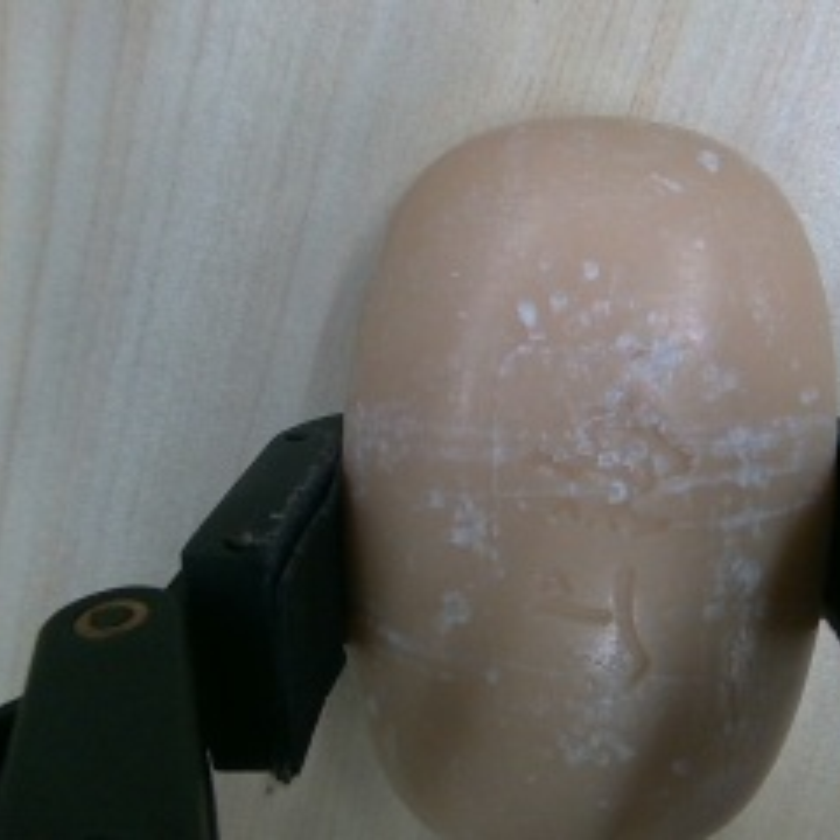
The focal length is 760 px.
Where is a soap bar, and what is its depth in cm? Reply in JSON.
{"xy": [589, 411], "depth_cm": 7.1}
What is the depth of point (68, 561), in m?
0.108
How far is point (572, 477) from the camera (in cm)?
7.1
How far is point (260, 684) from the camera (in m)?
0.068
